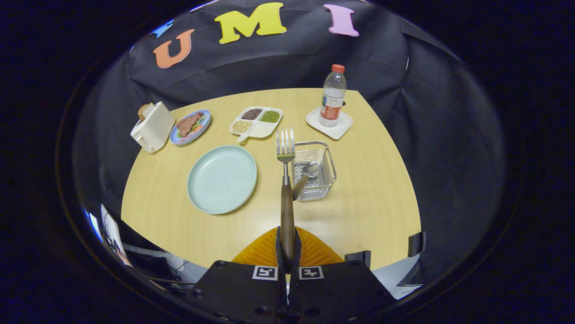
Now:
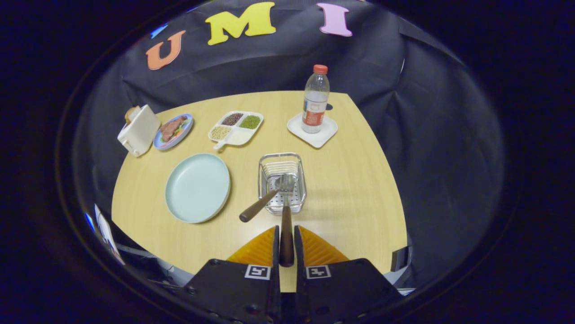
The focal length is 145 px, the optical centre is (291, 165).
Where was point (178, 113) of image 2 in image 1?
[193, 110]
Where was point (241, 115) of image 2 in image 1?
[260, 110]
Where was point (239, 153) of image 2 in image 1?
[262, 145]
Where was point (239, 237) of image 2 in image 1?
[266, 227]
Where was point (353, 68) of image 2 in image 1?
[362, 66]
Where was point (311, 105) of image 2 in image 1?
[330, 101]
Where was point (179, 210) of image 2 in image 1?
[202, 202]
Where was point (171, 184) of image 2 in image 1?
[192, 176]
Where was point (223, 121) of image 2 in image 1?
[243, 116]
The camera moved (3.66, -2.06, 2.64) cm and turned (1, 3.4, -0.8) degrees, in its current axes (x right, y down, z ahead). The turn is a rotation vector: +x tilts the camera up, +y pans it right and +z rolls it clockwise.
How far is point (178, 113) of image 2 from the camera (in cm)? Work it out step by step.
In image 1: (193, 110)
Lens distortion: too large to triangulate
Depth ≈ 52.4 cm
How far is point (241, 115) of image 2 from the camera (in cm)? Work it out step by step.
In image 1: (260, 110)
Lens distortion: too large to triangulate
Depth ≈ 45.8 cm
